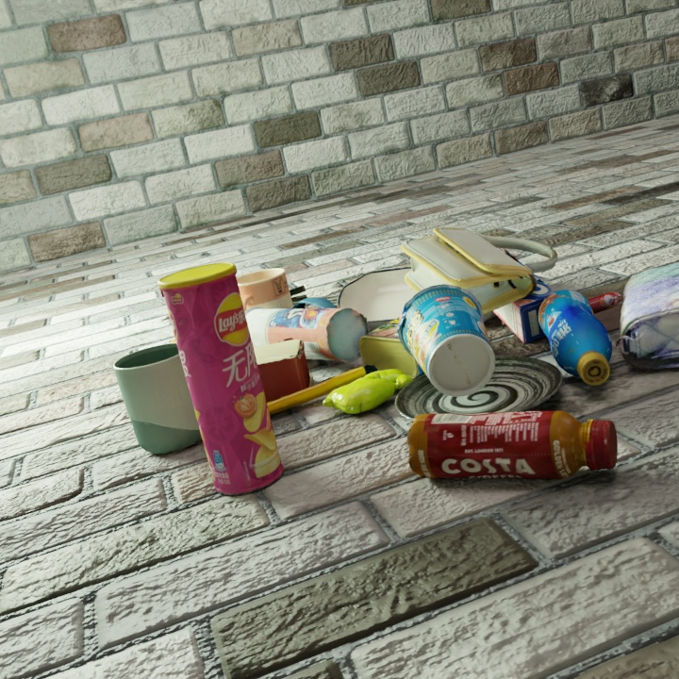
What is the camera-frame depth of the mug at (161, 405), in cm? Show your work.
Edge pixels: (143, 349), (172, 452)
Real span parallel to the image plane ≈ 12.1 cm
Span in the image = sqrt((172 - 143)^2 + (452 - 349)^2) = 107 px
Focal length ≈ 870 px
Distance from the camera = focal length * real span / span in the image = 870 * 12.1 / 107 = 98.4 cm
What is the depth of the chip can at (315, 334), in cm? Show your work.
Edge pixels: (250, 333), (366, 333)
Real span parallel to the image plane ≈ 15.4 cm
Span in the image = 366 - 250 = 116 px
Distance from the camera = focal length * real span / span in the image = 870 * 15.4 / 116 = 115.5 cm
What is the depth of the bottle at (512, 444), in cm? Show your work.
Edge pixels: (407, 444), (617, 444)
Real span parallel to the image plane ≈ 17.9 cm
Span in the image = 617 - 407 = 210 px
Distance from the camera = focal length * real span / span in the image = 870 * 17.9 / 210 = 74.2 cm
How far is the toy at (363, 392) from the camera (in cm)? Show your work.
Edge pixels: (333, 408), (406, 374)
Real span parallel to the image plane ≈ 9.2 cm
Span in the image = sqrt((406 - 333)^2 + (408 - 374)^2) = 81 px
Distance from the camera = focal length * real span / span in the image = 870 * 9.2 / 81 = 98.8 cm
